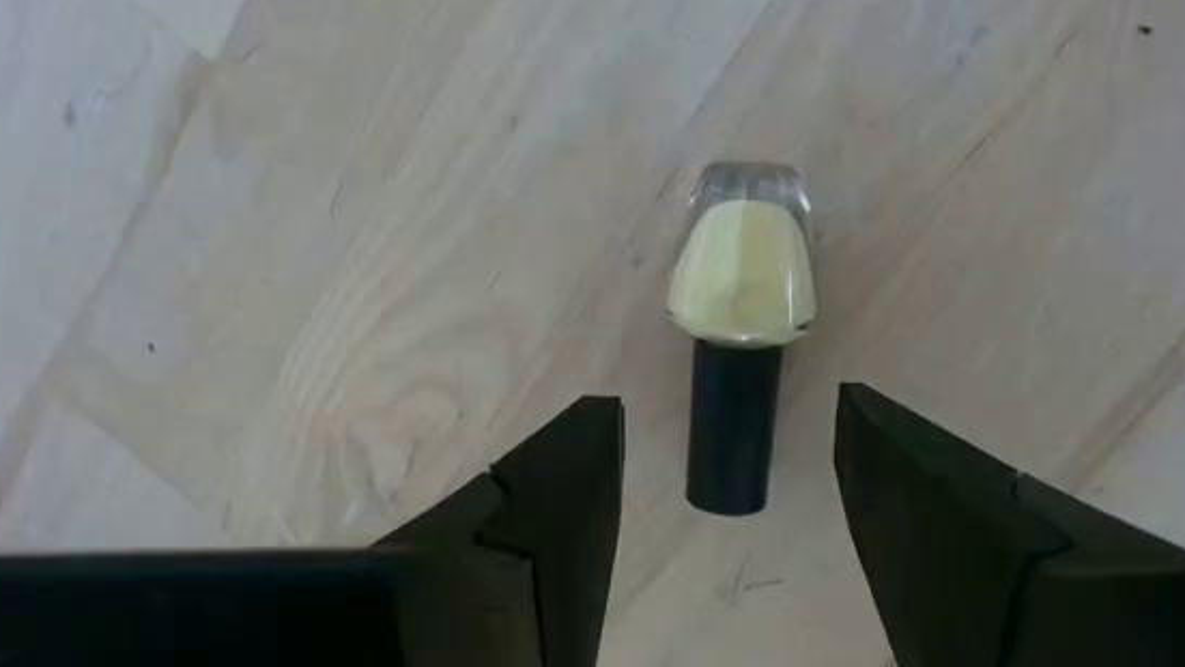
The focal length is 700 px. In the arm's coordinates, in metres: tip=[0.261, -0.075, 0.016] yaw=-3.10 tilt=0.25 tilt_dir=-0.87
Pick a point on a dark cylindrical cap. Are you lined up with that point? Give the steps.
Dark cylindrical cap: at (732, 431)
Going straight down, the gripper lands at: (731, 382)
Gap right in the picture ≈ 0.001 m
Gap up in the picture ≈ -0.009 m
Picture right, in the arm's axes = (cos(yaw), sin(yaw)) = (cos(-3.10), sin(-3.10)) = (-0.999, -0.042)
Picture up, in the arm's axes = (-sin(yaw), cos(yaw)) = (0.042, -0.999)
Move = gap right × picture right + gap up × picture up = 0.001 × (-0.999, -0.042) + (-0.009) × (0.042, -0.999) = (-0.001, 0.009) m
New position = tip + move = (0.261, -0.075) + (-0.001, 0.009) = (0.260, -0.066) m
Length of the move = √((-0.001)² + 0.009²) = 0.009 m
Lined up (within 0.02 m)? 0.009 < 0.02, so yes
